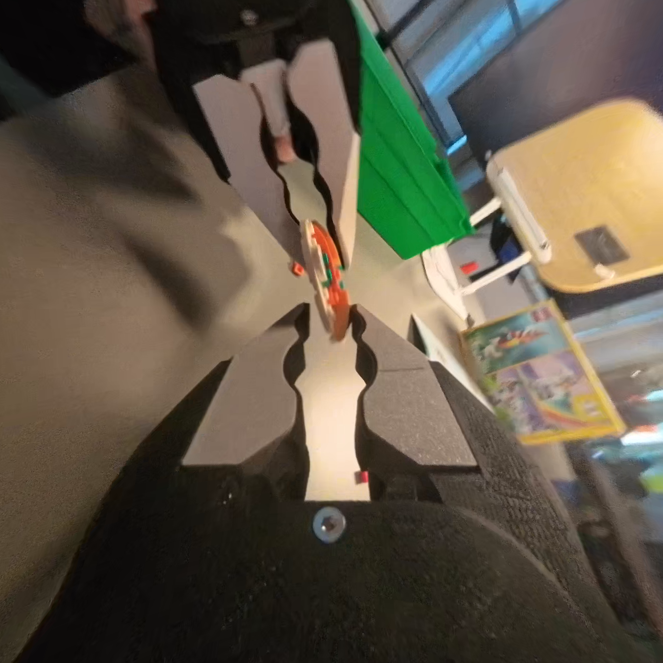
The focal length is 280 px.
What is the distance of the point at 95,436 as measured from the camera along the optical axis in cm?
10.2

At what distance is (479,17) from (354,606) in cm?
301.5

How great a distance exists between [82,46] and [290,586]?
30.1 centimetres

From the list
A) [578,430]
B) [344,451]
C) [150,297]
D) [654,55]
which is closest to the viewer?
[150,297]

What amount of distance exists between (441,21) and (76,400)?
2.929 m

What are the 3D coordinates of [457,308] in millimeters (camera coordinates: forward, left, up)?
(559, -252, 46)

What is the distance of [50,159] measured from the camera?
0.411 feet

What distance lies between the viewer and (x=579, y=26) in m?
0.922

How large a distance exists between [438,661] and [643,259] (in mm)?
556

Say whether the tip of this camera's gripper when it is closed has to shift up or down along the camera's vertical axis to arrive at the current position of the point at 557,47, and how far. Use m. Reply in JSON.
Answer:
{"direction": "up", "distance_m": 0.971}

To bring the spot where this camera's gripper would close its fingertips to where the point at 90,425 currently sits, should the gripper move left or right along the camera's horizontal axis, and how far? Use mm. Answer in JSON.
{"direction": "left", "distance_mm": 88}

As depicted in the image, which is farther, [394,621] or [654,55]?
[654,55]

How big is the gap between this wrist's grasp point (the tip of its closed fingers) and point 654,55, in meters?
1.645

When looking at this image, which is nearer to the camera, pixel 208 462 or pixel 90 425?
pixel 208 462

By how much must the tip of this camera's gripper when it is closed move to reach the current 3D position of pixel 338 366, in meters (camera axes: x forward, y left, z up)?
(0.068, -0.006, -0.041)

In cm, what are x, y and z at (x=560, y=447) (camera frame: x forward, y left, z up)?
(48.9, -40.3, -20.3)

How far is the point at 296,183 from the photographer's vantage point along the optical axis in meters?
0.282

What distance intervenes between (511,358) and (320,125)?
42.7 cm

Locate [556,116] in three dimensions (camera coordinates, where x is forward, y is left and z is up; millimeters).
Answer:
(1103, -894, 854)

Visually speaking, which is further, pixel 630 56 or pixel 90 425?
pixel 630 56

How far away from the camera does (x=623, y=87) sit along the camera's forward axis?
3.343ft

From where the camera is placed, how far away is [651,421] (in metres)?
4.205

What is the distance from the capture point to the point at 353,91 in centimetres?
13.0

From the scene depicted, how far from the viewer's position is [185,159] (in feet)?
0.607

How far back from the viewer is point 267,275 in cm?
20.0

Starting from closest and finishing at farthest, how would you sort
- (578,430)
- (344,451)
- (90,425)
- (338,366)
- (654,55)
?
(90,425)
(344,451)
(338,366)
(578,430)
(654,55)

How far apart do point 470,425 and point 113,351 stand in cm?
13.5
